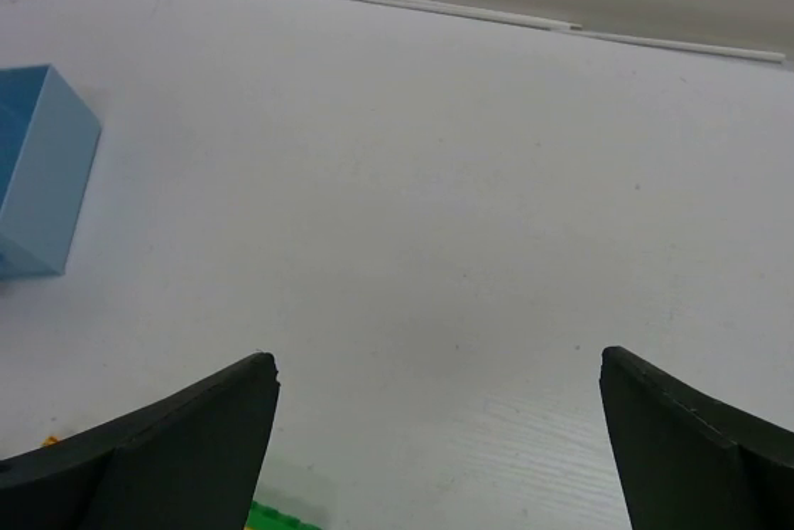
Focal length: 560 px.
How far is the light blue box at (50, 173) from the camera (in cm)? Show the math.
True span: about 17.6 cm
Endpoints: (50, 66), (50, 274)
Apparent span = 274 - 66 = 208 px
Depth = focal length * true span / apparent span = 560 * 17.6 / 208 = 47.4 cm
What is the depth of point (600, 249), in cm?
44.0
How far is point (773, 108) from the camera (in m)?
0.50
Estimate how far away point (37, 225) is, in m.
0.43
